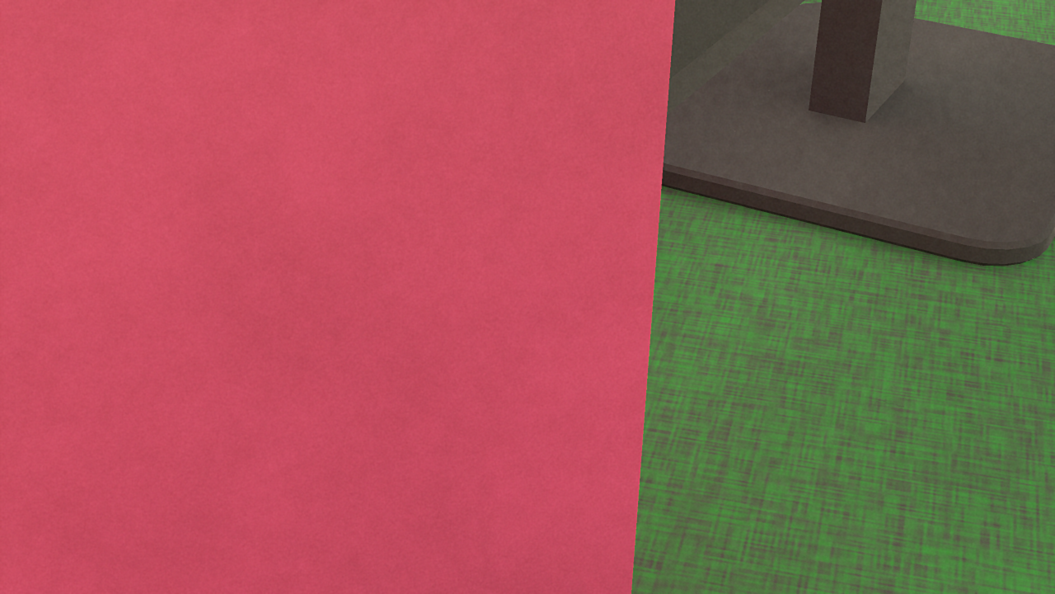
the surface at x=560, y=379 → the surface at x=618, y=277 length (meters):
0.022
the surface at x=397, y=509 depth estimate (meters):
0.304
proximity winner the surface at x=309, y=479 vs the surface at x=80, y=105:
surface at x=80, y=105
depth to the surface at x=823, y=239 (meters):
0.614
